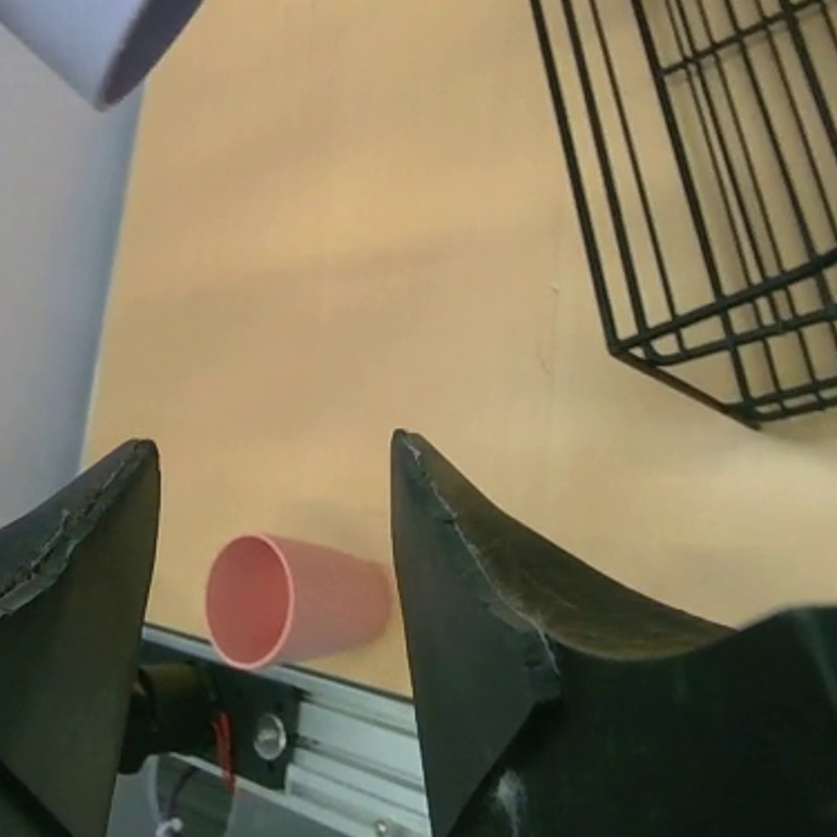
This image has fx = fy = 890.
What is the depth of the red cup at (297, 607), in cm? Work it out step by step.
Actual span ~ 6.8 cm
Edges: (297, 541), (297, 661)
Span in pixels = 661 - 541 = 120 px
Depth = focal length * actual span / span in pixels = 890 * 6.8 / 120 = 50.4 cm
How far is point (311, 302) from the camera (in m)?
0.686
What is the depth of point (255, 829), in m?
0.608
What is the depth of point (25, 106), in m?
0.895
